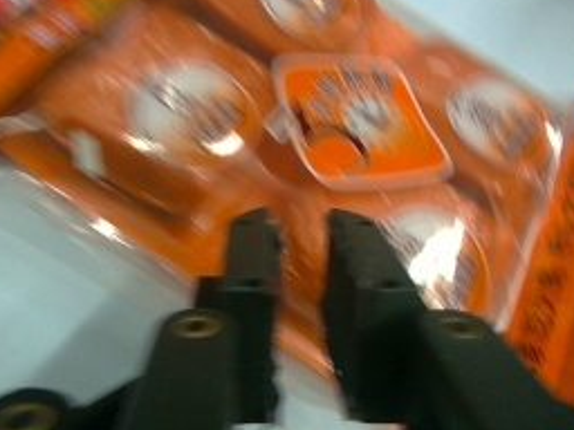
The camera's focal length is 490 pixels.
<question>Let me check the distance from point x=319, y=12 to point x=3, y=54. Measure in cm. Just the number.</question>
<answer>10</answer>
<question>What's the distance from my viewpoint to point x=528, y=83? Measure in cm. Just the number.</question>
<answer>23</answer>
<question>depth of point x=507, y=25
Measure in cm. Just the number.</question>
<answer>25</answer>
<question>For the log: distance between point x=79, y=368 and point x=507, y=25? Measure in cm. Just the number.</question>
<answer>24</answer>
